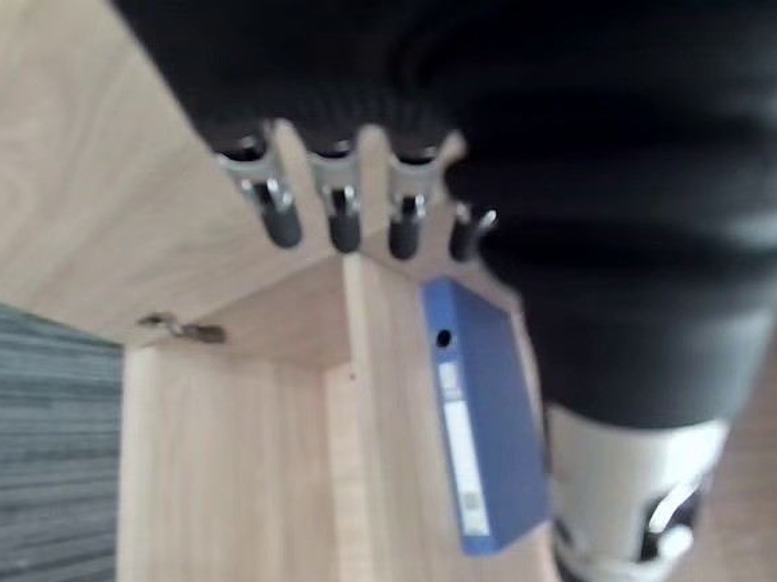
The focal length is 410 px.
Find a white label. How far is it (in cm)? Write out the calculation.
Location: (465, 467)
Endpoints: (453, 401), (477, 534)
Apparent span = sqrt((477 - 453)^2 + (534 - 401)^2) = 135 px
True span ≈ 13.9 cm
Distance = focal length * true span / apparent span = 410 * 13.9 / 135 = 42.2 cm
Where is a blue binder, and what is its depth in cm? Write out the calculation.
Location: (495, 457)
Endpoints: (469, 292), (508, 543)
Apparent span = sqrt((508 - 469)^2 + (543 - 292)^2) = 254 px
True span ≈ 29.2 cm
Distance = focal length * true span / apparent span = 410 * 29.2 / 254 = 47.1 cm
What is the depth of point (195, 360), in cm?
63.8
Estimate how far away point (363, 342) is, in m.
0.38
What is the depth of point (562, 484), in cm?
6.2
